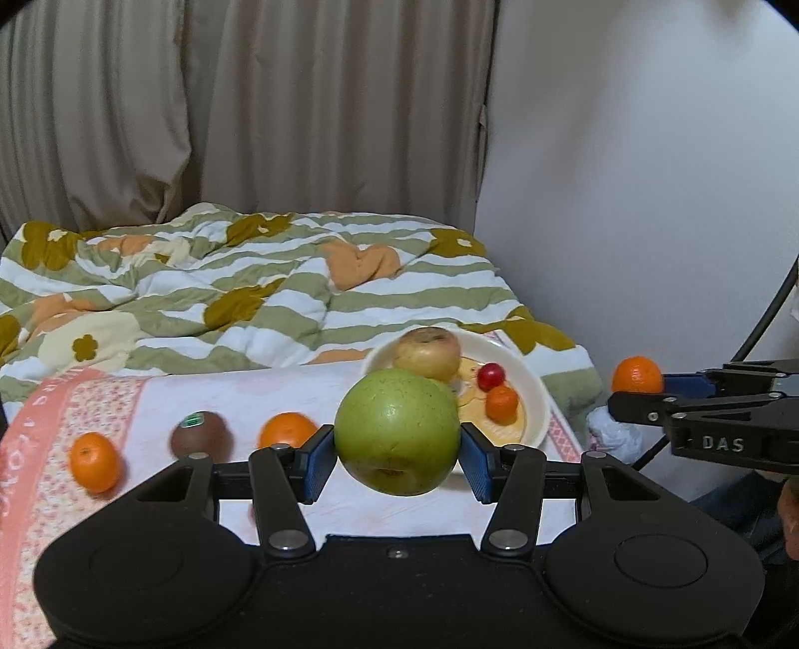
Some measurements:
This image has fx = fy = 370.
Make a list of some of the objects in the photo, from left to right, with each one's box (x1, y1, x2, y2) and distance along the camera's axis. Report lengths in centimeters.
striped floral blanket: [0, 203, 601, 416], 82.0 cm
beige curtain: [185, 0, 494, 230], 112.2 cm
white plate: [362, 328, 550, 447], 39.8 cm
yellow red apple: [393, 327, 461, 382], 36.8 cm
red cherry tomato: [476, 362, 506, 392], 40.4 cm

